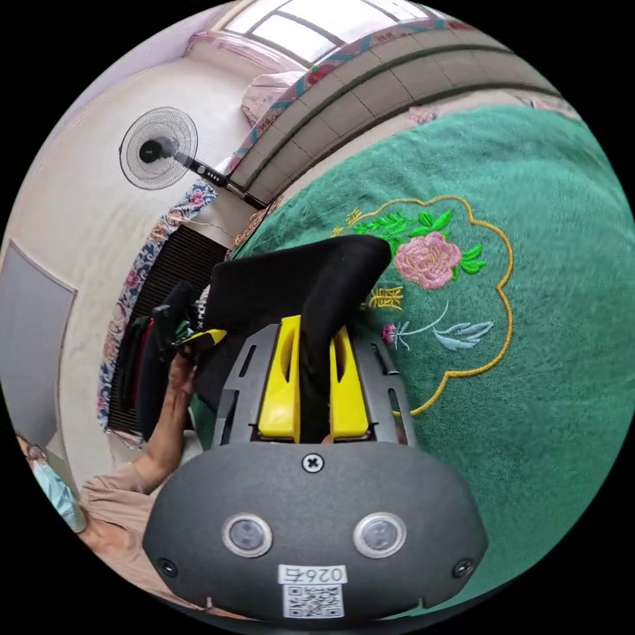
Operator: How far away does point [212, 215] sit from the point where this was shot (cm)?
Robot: about 144.0 centimeters
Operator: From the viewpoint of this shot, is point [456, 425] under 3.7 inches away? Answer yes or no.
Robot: no
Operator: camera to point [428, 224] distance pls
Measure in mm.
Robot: about 212 millimeters
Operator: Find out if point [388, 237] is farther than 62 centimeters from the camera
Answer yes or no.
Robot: no
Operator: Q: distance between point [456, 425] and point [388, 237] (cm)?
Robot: about 25.9 centimeters
